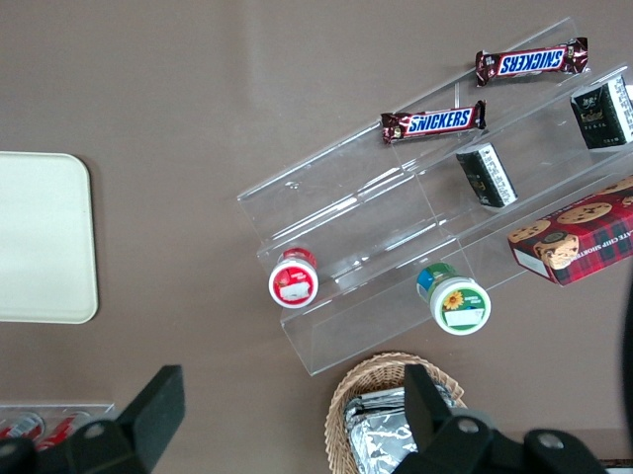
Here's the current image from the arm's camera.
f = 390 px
(1) The spot at pixel x=578, y=261 to the spot at pixel x=224, y=121, how far in millimetres? Number only.
Solution: 452
(2) The spot at pixel x=171, y=343 — depth in millimetres? Number only.
Solution: 604
(3) What is the true 3D distance from the spot at pixel x=252, y=23 to the spot at pixel x=162, y=311 in millimetres? Number only.
Solution: 432
(4) In this photo, does the spot at pixel x=224, y=121 lie less than 350 millimeters from the point the shot was taken from?
Solution: No.
